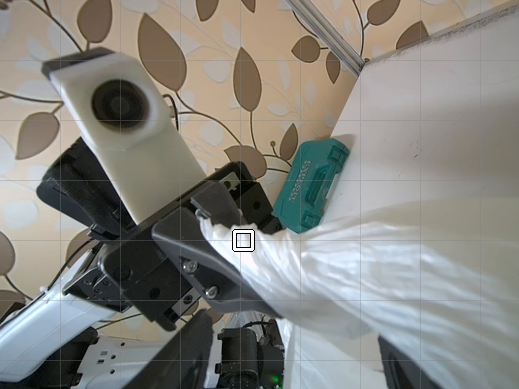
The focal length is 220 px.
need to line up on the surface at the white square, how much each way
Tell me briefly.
Go 1.8 centimeters to the left and 3.7 centimeters up.

